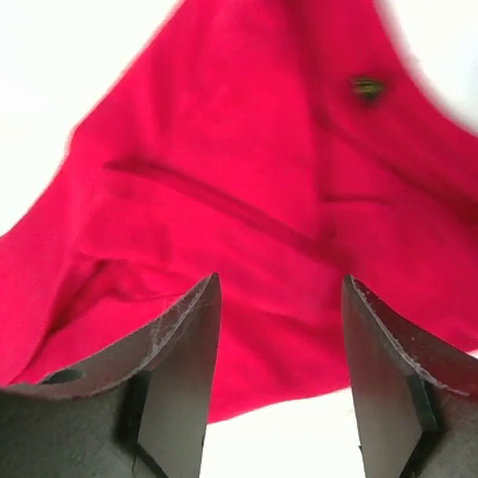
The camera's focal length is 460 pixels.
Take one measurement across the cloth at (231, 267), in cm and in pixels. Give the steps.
Real size ≈ 22.6 cm
Edges: (164, 25), (269, 403)
Size in pixels = √((269 - 164)² + (403 - 25)²) = 392 px
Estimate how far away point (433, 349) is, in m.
0.087
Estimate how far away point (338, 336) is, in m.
0.219
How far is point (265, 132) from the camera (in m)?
0.234
